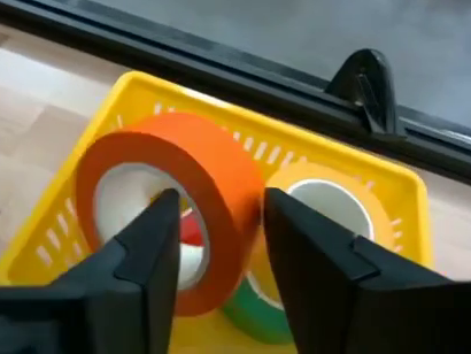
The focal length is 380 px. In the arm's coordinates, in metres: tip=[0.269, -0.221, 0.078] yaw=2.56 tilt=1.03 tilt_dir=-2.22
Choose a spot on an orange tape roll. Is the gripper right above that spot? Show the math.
Orange tape roll: pixel (175, 152)
Going straight down, the gripper lands at: (230, 207)
Gap right in the picture ≈ -0.017 m
Gap up in the picture ≈ 0.008 m
Picture right, in the arm's axes = (cos(yaw), sin(yaw)) = (cos(2.56), sin(2.56)) = (-0.836, 0.549)
Picture up, in the arm's axes = (-sin(yaw), cos(yaw)) = (-0.549, -0.836)
Move = gap right · picture right + gap up · picture up = -0.017 · (-0.836, 0.549) + 0.008 · (-0.549, -0.836) = (0.010, -0.016) m
New position = tip + move = (0.269, -0.221) + (0.010, -0.016) = (0.279, -0.237) m
Length of the move = √(0.010² + (-0.016)²) = 0.019 m
Lined up (within 0.02 m)? 0.019 < 0.02, so yes
